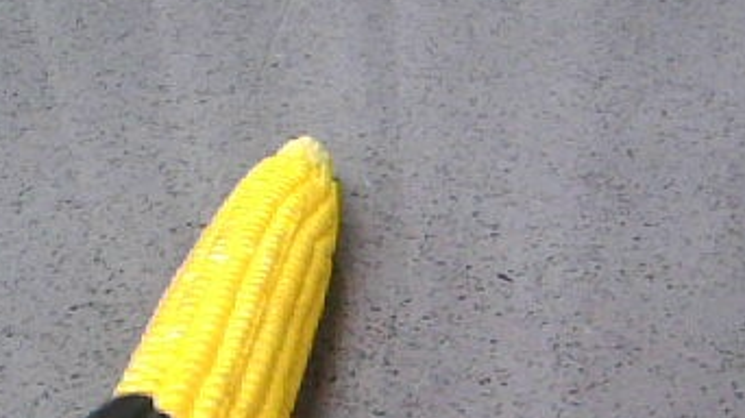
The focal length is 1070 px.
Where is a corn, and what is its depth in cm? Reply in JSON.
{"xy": [218, 362], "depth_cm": 30.5}
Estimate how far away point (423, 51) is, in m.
0.54
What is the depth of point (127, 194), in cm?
44.2
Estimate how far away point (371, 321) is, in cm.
38.3
